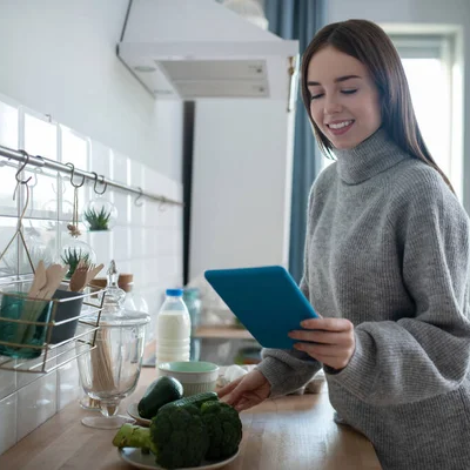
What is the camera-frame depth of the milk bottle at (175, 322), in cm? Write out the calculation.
Opposite edges: (176, 288), (172, 362)
True size across the line of sight ≈ 19.2 cm
Size in pixels = √((176 − 172)² + (362 − 288)²) = 74 px
Focal length ≈ 610 px
Depth = focal length × true size / size in pixels = 610 × 19.2 / 74 = 158.3 cm
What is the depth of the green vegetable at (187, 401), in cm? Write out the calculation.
Opposite edges: (158, 409), (218, 396)
True size across the line of sight ≈ 9.6 cm
Size in pixels = √((218 − 158)² + (409 − 396)²) = 61 px
Depth = focal length × true size / size in pixels = 610 × 9.6 / 61 = 96.0 cm
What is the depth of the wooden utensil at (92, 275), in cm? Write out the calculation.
Opposite edges: (103, 263), (85, 284)
True size across the line of sight ≈ 4.4 cm
Size in pixels = √((103 − 85)² + (284 − 263)²) = 28 px
Depth = focal length × true size / size in pixels = 610 × 4.4 / 28 = 95.9 cm
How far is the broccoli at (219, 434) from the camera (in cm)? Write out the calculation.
Opposite edges: (211, 400), (219, 461)
True size across the line of sight ≈ 9.2 cm
Size in pixels = √((219 − 211)² + (461 − 400)²) = 62 px
Depth = focal length × true size / size in pixels = 610 × 9.2 / 62 = 90.5 cm
